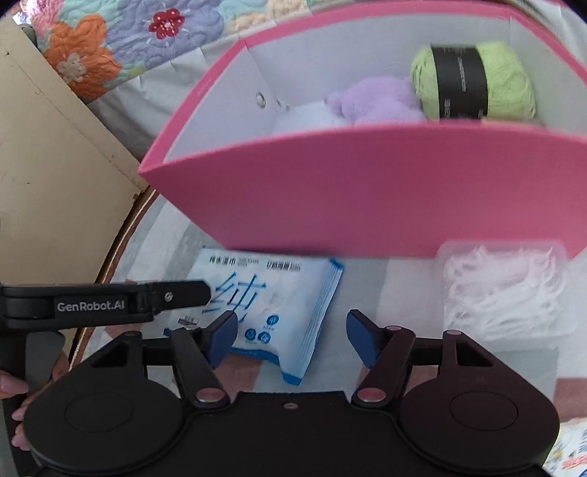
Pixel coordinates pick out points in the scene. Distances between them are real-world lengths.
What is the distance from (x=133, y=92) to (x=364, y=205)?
0.372 metres

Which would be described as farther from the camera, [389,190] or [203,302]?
[203,302]

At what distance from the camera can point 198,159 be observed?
0.120m

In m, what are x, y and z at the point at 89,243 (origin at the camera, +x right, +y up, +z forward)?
(-0.260, 0.014, 0.284)

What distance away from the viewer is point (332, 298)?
0.574 feet

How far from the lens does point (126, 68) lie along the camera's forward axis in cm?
26.0

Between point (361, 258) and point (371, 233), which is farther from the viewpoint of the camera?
point (361, 258)

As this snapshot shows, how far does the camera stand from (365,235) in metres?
0.156

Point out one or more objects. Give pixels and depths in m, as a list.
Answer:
- white-and-blue wet wipes pack [282,293]: 0.167 m
- green yarn ball [473,80]: 0.140 m
- purple plush [374,101]: 0.202 m
- pink box [367,191]: 0.119 m

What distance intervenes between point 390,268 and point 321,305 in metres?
0.052

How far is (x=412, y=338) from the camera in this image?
0.085 meters

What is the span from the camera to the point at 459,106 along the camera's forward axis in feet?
0.529

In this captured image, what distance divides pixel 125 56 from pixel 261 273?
0.352m

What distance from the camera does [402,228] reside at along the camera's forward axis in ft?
0.458

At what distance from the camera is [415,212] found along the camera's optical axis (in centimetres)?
12.3

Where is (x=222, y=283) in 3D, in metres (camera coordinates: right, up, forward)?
(-0.049, -0.021, 0.193)

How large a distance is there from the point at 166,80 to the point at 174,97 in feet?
0.100
